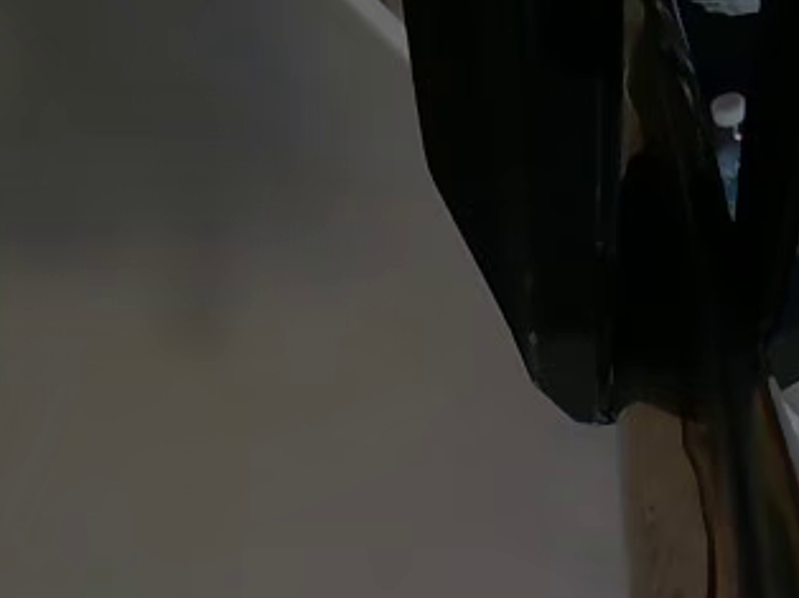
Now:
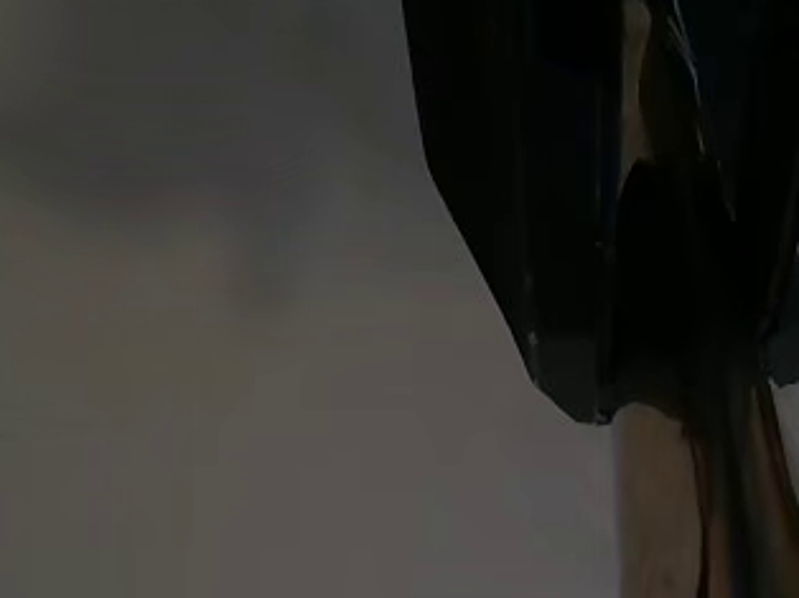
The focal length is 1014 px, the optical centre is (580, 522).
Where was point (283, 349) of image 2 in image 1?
[265, 483]
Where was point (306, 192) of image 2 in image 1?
[269, 316]
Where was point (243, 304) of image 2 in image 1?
[220, 443]
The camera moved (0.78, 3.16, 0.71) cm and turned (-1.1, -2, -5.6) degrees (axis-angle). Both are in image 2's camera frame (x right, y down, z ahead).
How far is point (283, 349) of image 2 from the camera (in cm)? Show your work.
In image 1: (265, 483)
Lens distortion: small
Without the rotation = (265, 483) rotated by (1.1, 2, 5.6) degrees = (309, 435)
Disparity in y = 435 - 349 = 86 px
Pixels from centre = 435 - 522 = -87 px
Depth = (focal length * move down - pixels from centre * move ahead) / disparity = (1014 * 3.16 - (-87) * 0.71) / 86 = (3204.24 - (-61.77)) / 86 = 3266.01 / 86 = 38.0 cm
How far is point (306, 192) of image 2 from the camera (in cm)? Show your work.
In image 1: (269, 316)
Lens distortion: small
Without the rotation = (269, 316) rotated by (1.1, 2, 5.6) degrees = (328, 270)
Disparity in y = 270 - 192 = 78 px
Pixels from centre = 270 - 522 = -252 px
Depth = (focal length * move down - pixels from centre * move ahead) / disparity = (1014 * 3.16 - (-252) * 0.71) / 78 = (3204.24 - (-178.92)) / 78 = 3383.16 / 78 = 43.4 cm
